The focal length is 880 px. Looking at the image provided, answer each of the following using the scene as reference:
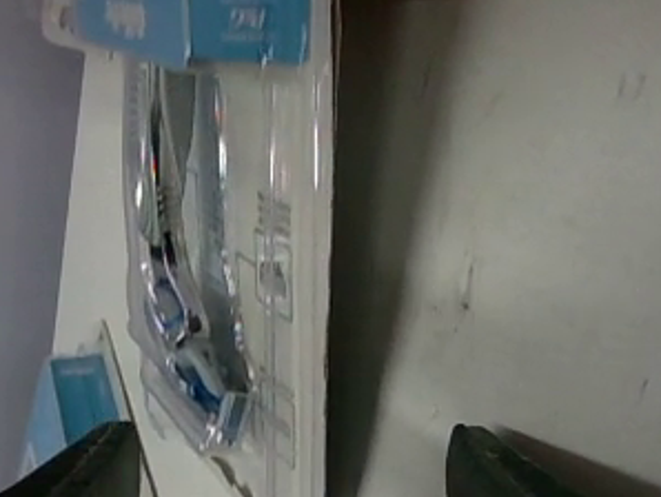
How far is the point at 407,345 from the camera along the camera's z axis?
0.551 ft

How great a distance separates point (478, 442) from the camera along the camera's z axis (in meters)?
0.129

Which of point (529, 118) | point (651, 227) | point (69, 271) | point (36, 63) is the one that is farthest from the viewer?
point (36, 63)

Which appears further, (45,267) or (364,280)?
(45,267)

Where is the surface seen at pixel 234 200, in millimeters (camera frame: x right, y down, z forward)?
(-21, -10, 191)

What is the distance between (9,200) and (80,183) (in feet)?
0.239

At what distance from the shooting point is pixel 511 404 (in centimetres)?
14.2

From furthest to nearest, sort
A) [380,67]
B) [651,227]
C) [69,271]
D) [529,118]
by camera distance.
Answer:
[69,271] → [380,67] → [529,118] → [651,227]

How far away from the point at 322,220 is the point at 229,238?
42 millimetres

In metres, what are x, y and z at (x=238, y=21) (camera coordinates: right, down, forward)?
(-0.016, -0.038, 0.150)

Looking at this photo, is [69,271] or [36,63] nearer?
[69,271]

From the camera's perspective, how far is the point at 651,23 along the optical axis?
0.125 meters

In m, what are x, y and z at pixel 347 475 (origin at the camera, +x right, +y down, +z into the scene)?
(0.003, 0.049, 0.184)

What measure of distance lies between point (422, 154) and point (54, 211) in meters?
0.320

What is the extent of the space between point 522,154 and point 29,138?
34.3 cm

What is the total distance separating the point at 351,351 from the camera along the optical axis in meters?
0.186

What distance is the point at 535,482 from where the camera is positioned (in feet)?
0.362

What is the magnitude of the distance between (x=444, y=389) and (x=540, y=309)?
0.028 meters

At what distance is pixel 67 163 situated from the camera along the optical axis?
444 millimetres

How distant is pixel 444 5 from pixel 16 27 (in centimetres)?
31.2

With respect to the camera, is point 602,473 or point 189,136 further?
point 189,136

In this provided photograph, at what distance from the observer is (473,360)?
0.495ft

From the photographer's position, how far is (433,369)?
161mm
